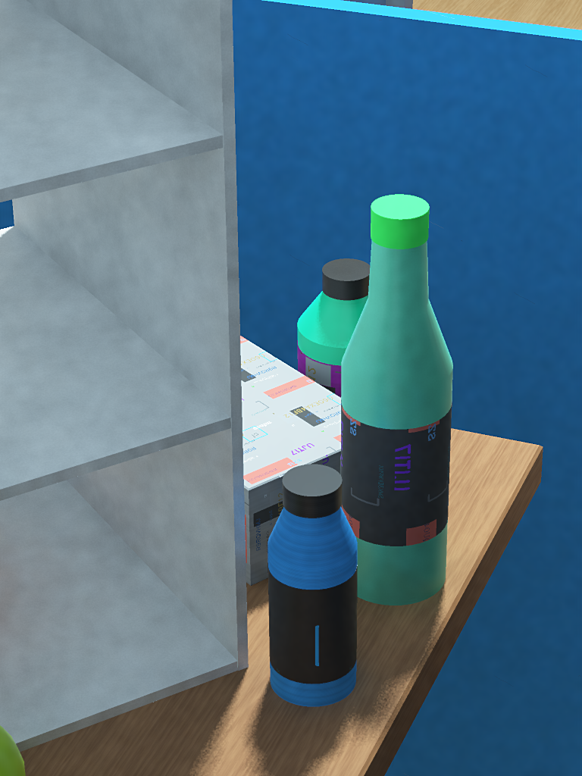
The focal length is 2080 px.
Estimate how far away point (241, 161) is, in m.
1.611
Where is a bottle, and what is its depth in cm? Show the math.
Pixel: (312, 591)
Endpoints: (312, 464), (312, 706)
Apparent span = 706 − 464 = 242 px
Real span ≈ 13.2 cm
Distance = focal length × real span / apparent span = 2080 × 13.2 / 242 = 113.5 cm
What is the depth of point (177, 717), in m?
1.076
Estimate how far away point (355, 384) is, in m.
1.100
